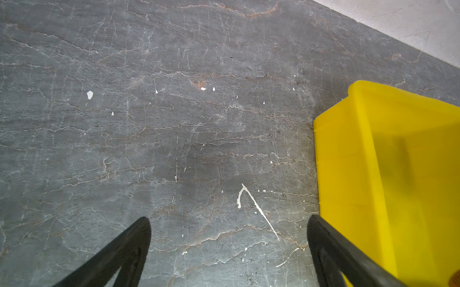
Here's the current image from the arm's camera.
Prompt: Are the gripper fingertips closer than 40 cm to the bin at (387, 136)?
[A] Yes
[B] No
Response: A

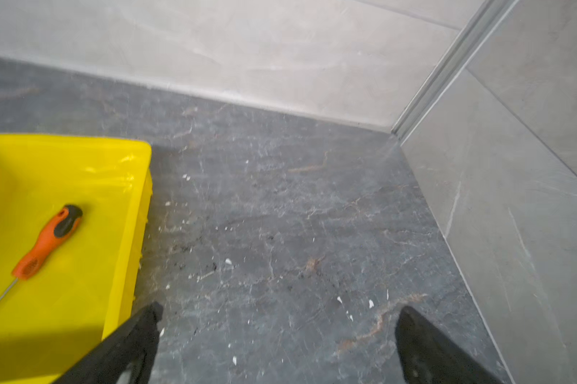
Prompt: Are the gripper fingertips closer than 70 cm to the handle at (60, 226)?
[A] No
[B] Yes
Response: B

